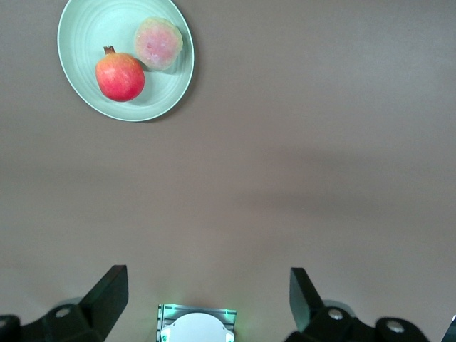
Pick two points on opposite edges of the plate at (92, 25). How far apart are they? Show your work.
True size ≈ 22.8 cm
Opposite edges: (60, 60), (194, 60)
Size in the image = 194 − 60 = 134 px
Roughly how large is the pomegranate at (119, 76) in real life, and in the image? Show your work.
True size ≈ 6.8 cm
Opposite edges: (109, 98), (129, 55)
Size in the image = √((129 − 109)² + (98 − 55)²) = 47 px
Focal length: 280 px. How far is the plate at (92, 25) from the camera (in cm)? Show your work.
Distance from the camera = focal length × true size ÷ size in the image = 280 × 22.8 ÷ 134 = 47.6 cm
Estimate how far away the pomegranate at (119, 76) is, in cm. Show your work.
Distance from the camera = focal length × true size ÷ size in the image = 280 × 6.8 ÷ 47 = 40.5 cm
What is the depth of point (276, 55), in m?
0.490
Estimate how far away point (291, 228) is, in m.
0.600
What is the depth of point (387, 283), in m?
0.653
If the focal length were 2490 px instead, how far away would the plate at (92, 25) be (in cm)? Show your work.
Distance from the camera = focal length × true size ÷ size in the image = 2490 × 22.8 ÷ 134 = 423.7 cm
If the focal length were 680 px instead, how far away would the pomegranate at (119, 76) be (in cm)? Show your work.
Distance from the camera = focal length × true size ÷ size in the image = 680 × 6.8 ÷ 47 = 98.4 cm
